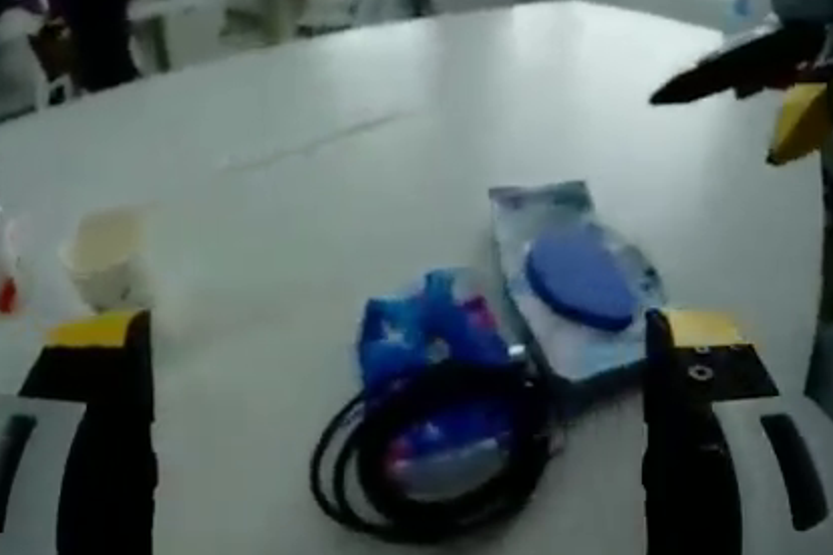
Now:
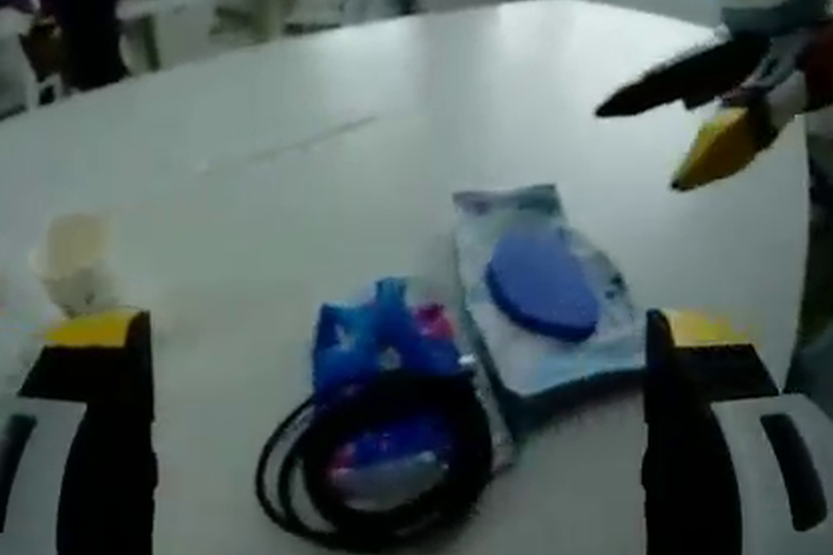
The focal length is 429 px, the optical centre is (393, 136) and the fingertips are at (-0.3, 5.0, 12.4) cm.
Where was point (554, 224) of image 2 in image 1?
[585, 219]
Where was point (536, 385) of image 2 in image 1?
[582, 371]
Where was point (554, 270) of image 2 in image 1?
[589, 263]
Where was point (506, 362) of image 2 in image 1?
[551, 351]
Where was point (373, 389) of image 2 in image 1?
[421, 381]
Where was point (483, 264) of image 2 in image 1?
[522, 257]
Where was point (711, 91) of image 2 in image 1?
[759, 82]
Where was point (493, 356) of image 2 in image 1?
[541, 345]
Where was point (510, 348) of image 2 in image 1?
[553, 338]
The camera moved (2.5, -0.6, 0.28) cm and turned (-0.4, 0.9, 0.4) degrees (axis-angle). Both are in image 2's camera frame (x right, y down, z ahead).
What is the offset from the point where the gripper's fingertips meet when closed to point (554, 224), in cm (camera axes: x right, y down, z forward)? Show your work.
In image 1: (585, 219)
Lens distortion: too large to triangulate
Depth by eye ≈ 34.9 cm
Right of the camera ≈ 14.0 cm
Down from the camera ≈ 7.6 cm
Offset = (right, down, depth) - fingertips = (14.0, 7.6, 34.9) - (-0.3, 5.0, 12.4) = (14.3, 2.6, 22.5) cm
Between the fingers? no
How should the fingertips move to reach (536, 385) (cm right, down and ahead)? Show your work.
In image 1: (582, 371)
Lens distortion: too large to triangulate
Depth by eye ≈ 19.0 cm
Right of the camera ≈ 7.5 cm
Down from the camera ≈ 13.2 cm
Offset = (right, down, depth) - fingertips = (7.5, 13.2, 19.0) - (-0.3, 5.0, 12.4) = (7.8, 8.2, 6.6) cm
Between the fingers? no
